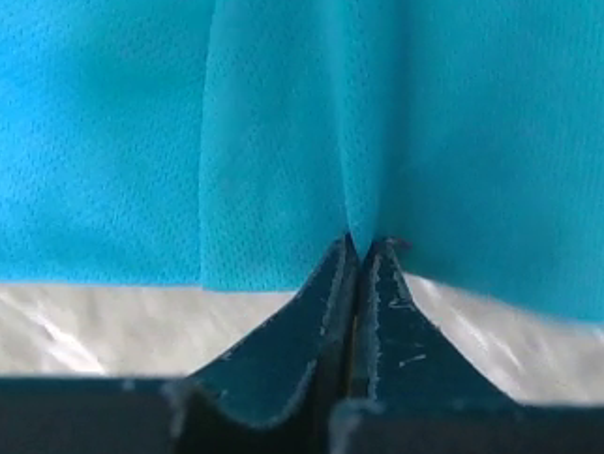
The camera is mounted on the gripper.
Prompt: What's the z-distance of the point at (580, 89) from the camera?
Response: 13.2 cm

Prompt: please estimate depth for the point at (355, 317)
Response: 10.7 cm

Prompt: Where along the depth axis is the point at (421, 74), counting from the camera?
Response: 13.5 cm

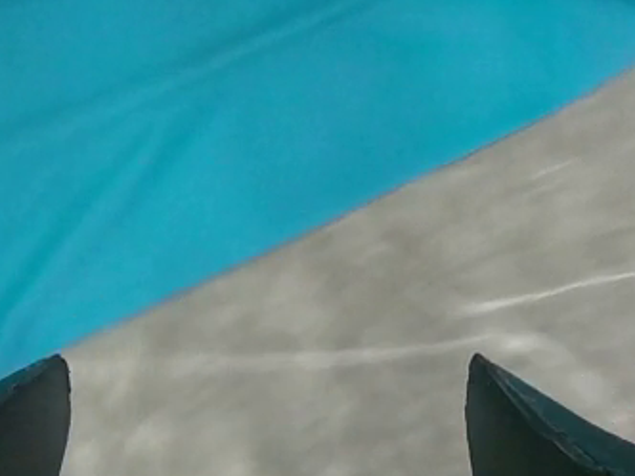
Prompt: What's the z-distance of the point at (358, 81) from the camera?
Response: 39.5 cm

Prompt: please estimate depth for the point at (389, 50)
Response: 39.8 cm

Prompt: Where along the depth axis is the point at (326, 268), counting from the camera?
Response: 40.8 cm

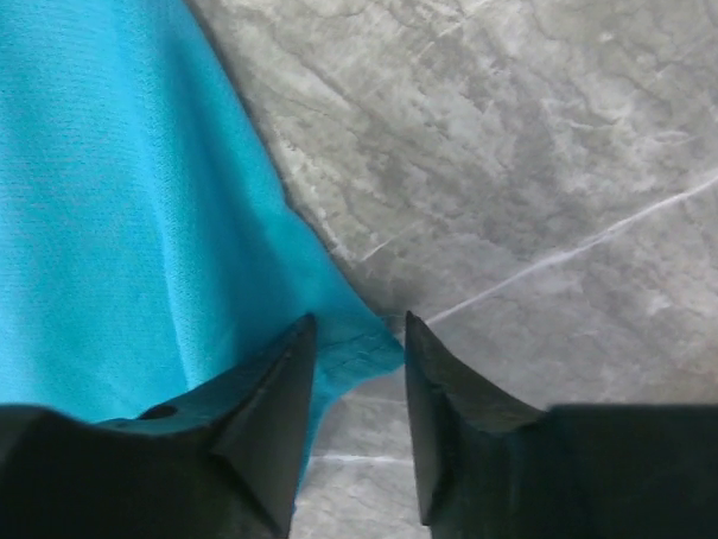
Prompt: What's the z-distance of the point at (323, 13) from the camera?
Response: 11.3 cm

Prompt: please estimate depth for the point at (674, 238)
Response: 14.5 cm

Prompt: Where along the depth axis is the point at (618, 241), counting from the camera?
Response: 14.4 cm

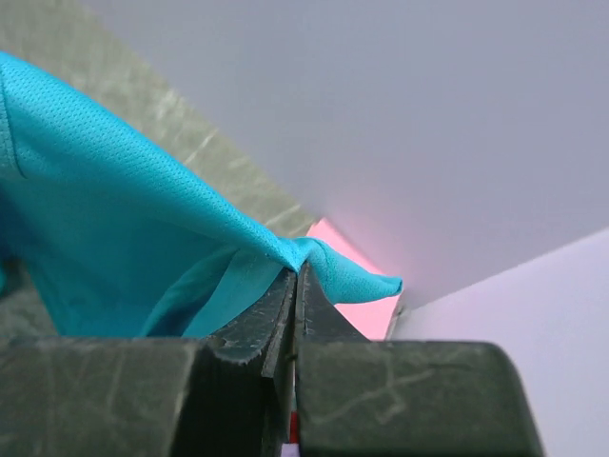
Prompt: What's the z-distance of the point at (499, 128) from the camera?
Response: 54.3 cm

Prompt: please estimate depth for the point at (566, 19)
Response: 43.8 cm

Prompt: Where along the depth axis is the point at (314, 164), counting from the camera?
Response: 74.6 cm

